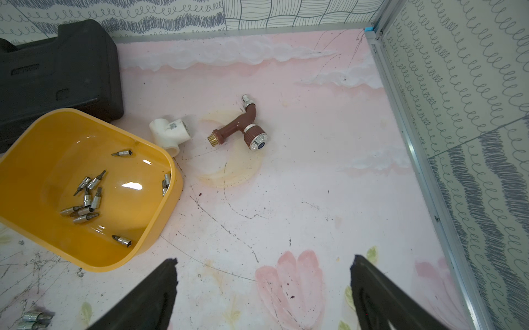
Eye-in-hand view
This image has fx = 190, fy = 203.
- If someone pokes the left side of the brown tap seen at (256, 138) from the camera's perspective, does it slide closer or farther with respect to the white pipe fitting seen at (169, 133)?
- Farther
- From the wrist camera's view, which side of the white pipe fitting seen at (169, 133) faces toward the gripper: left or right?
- Right
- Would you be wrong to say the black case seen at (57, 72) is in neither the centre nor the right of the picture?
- No
